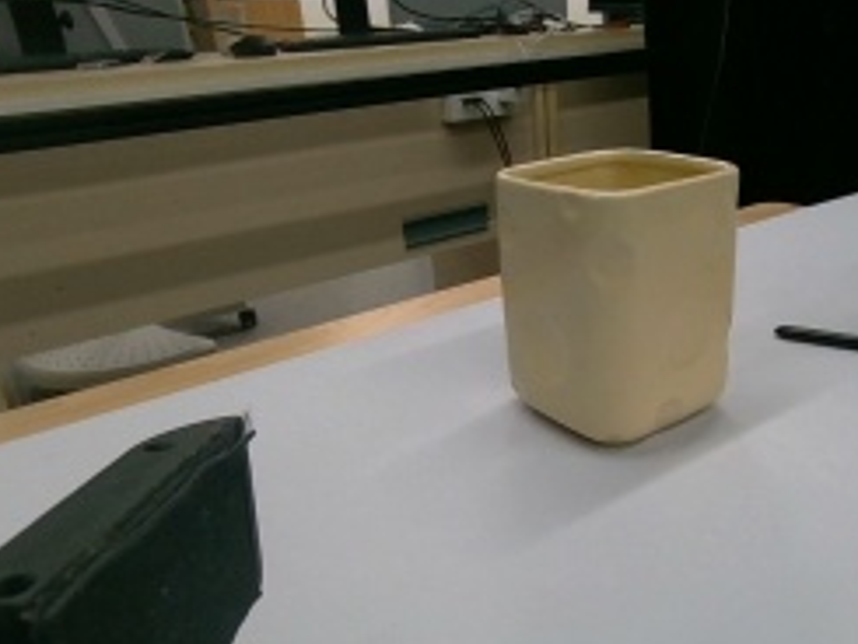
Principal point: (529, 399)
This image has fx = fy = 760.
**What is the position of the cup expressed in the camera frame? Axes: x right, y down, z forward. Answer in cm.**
(3.5, -3.9, 28.9)

